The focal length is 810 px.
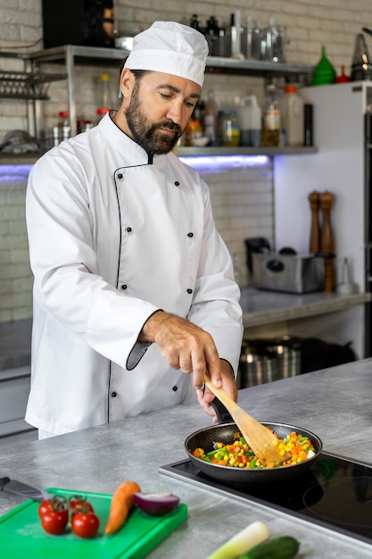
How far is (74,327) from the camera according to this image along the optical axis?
2.13 metres

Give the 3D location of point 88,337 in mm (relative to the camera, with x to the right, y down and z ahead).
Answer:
(-248, 147, 2072)

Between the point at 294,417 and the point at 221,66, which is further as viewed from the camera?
the point at 221,66

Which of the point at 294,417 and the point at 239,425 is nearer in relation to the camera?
the point at 239,425

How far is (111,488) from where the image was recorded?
1682mm

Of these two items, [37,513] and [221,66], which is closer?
[37,513]

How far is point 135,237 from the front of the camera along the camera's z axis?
2.48 meters

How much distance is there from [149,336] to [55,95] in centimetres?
260

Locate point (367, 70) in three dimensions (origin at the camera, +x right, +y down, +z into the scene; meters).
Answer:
(1.10, -1.27, 4.93)

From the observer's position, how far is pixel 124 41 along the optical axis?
4055mm

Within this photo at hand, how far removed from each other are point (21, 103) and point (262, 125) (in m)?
1.56

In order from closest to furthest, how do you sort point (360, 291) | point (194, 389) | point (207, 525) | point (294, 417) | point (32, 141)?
1. point (207, 525)
2. point (294, 417)
3. point (194, 389)
4. point (32, 141)
5. point (360, 291)

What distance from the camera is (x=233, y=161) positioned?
5082mm

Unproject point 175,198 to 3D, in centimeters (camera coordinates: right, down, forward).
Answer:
(-3, -26, 264)

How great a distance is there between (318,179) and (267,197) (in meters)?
0.39

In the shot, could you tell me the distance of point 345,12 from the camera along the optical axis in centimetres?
559

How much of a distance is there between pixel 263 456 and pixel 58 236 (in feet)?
2.93

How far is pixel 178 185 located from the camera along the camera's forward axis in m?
2.68

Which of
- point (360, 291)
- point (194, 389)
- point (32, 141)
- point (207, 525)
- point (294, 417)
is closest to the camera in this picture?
point (207, 525)

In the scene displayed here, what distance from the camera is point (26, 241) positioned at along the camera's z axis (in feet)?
13.5

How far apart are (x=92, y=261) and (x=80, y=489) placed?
75cm

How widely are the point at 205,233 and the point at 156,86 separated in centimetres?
54

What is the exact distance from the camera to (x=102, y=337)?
2016 millimetres
